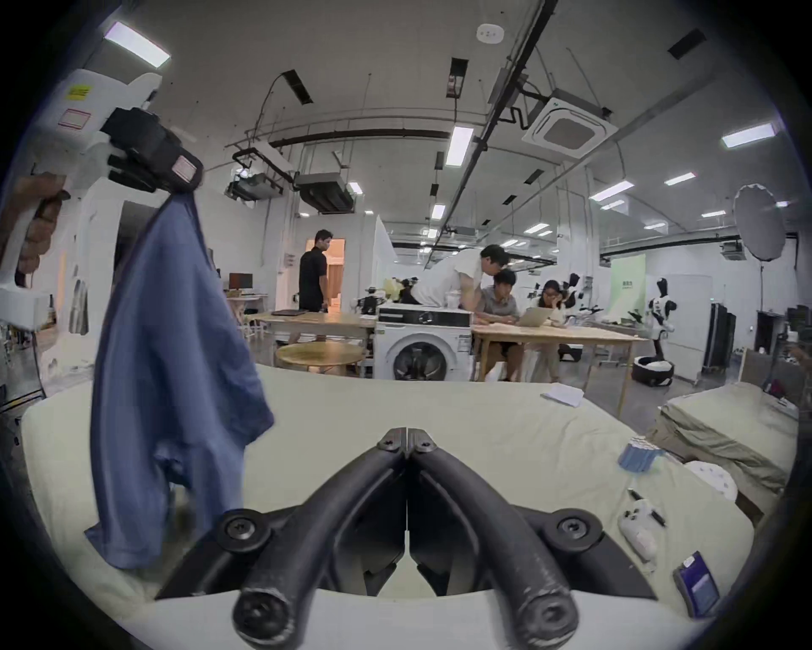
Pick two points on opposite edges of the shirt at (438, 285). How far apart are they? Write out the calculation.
Real size ≈ 62.7 cm
Opposite edges: (415, 299), (480, 261)
Size in pixels = √((480 - 415)² + (299 - 261)²) = 75 px
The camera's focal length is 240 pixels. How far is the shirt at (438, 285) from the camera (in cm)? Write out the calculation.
Distance from the camera = focal length × real size / size in pixels = 240 × 62.7 / 75 = 200.6 cm
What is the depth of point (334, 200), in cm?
521.9
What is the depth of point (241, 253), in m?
4.859
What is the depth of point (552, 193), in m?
5.635
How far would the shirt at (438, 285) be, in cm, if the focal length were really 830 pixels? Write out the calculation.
Distance from the camera = focal length × real size / size in pixels = 830 × 62.7 / 75 = 693.9 cm
